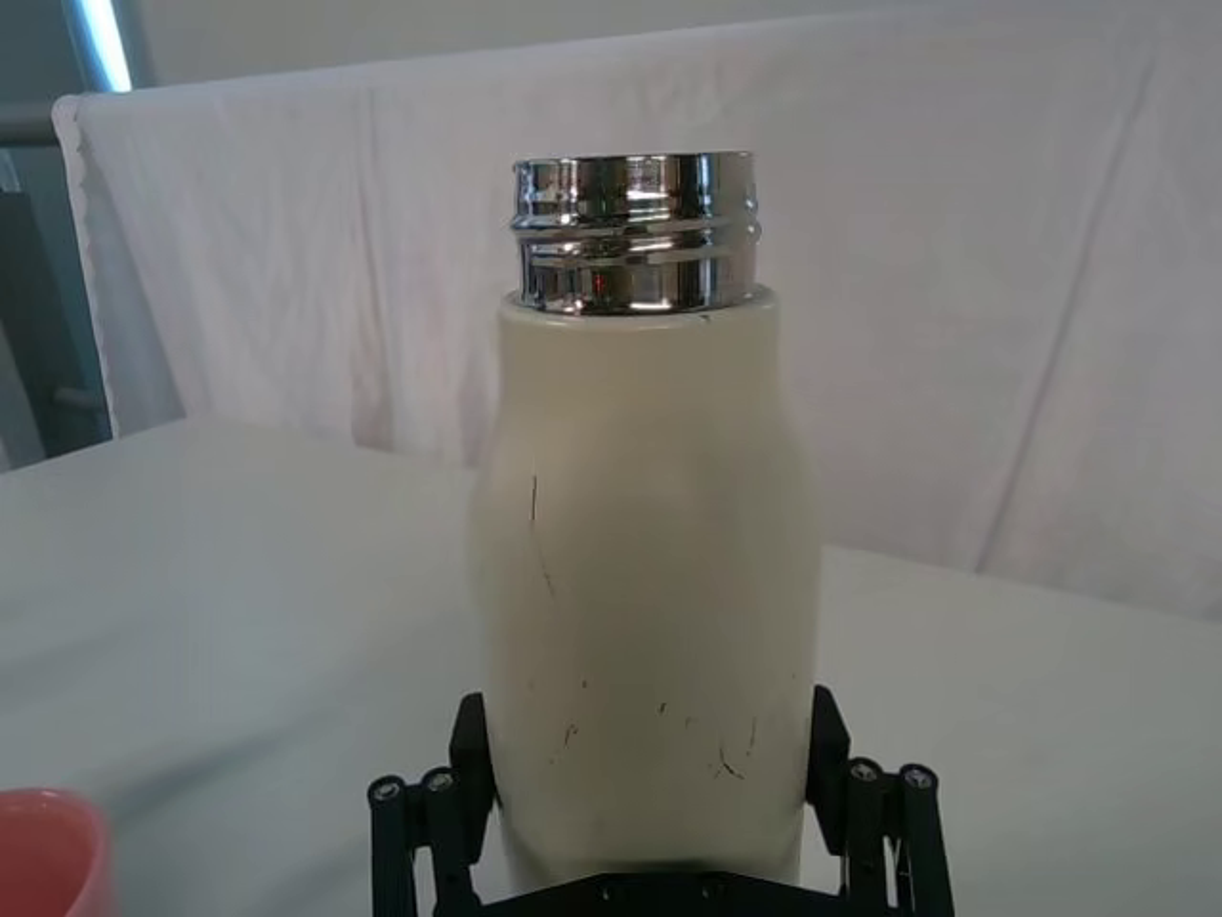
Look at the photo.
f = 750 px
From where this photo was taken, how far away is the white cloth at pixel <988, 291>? About 427 mm.
